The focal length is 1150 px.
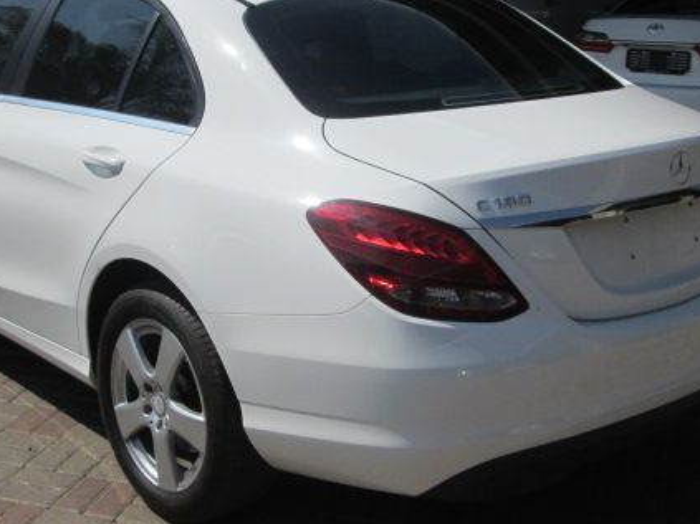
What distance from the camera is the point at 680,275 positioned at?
3.10 meters

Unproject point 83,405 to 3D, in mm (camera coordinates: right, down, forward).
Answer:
(-1008, 545, 4313)

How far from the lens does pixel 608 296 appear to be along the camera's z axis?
2.90 meters

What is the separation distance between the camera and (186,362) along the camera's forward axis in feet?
10.5

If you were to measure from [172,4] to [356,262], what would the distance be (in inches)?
50.3

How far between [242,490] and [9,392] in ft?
5.29

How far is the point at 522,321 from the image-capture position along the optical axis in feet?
8.95

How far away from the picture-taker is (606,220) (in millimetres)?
2916

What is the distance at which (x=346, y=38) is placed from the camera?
11.5 feet

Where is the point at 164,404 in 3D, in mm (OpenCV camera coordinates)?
(-532, 408, 3281)

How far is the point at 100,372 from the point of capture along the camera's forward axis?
139 inches

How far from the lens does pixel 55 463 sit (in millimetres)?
3807

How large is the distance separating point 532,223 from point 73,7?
2027 millimetres

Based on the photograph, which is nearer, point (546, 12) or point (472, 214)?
point (472, 214)

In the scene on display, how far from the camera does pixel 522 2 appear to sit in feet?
35.0

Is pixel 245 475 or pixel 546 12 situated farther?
pixel 546 12

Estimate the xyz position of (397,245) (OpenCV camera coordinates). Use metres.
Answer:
(0.11, -0.04, 2.71)

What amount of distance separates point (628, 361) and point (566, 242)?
340 millimetres

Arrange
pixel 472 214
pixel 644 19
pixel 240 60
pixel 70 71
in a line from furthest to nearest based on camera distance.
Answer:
pixel 644 19
pixel 70 71
pixel 240 60
pixel 472 214

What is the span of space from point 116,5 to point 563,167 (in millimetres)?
1721

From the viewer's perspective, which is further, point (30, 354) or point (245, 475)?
point (30, 354)

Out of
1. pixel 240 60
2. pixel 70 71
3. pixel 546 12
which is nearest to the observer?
pixel 240 60

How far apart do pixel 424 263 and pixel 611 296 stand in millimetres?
534
